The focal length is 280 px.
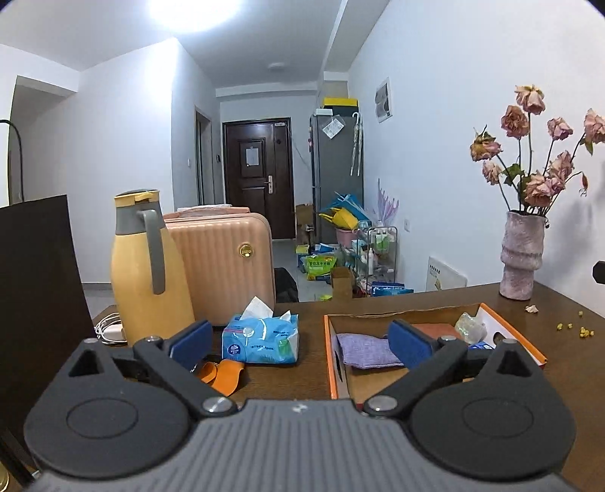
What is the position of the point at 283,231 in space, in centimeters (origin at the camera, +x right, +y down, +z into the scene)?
(-31.2, -38.2, 490.9)

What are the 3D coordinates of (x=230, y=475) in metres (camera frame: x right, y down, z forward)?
(-0.013, 0.040, 0.038)

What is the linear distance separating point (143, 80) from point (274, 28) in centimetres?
148.1

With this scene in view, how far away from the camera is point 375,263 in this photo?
223.4 centimetres

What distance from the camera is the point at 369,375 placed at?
0.418 meters

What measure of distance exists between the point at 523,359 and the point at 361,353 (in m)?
0.395

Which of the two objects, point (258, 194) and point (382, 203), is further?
point (258, 194)

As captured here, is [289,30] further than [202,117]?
No

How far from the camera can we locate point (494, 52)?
0.719 m

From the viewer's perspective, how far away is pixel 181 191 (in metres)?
2.763

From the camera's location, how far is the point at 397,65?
1697 mm

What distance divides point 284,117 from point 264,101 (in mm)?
460

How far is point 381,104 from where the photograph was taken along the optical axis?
2152mm

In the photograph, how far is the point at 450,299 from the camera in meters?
0.678

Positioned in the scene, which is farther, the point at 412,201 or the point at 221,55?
the point at 221,55

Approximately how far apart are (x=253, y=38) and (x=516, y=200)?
119.16 inches

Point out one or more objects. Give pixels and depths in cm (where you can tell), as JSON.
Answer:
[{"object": "blue tissue pack", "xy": [483, 345]}, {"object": "yellow thermos", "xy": [149, 272], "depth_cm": 37.8}, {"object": "lilac drawstring pouch", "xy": [364, 348], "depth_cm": 44.5}, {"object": "open box", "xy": [529, 350]}]

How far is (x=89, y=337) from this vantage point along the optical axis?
350 millimetres
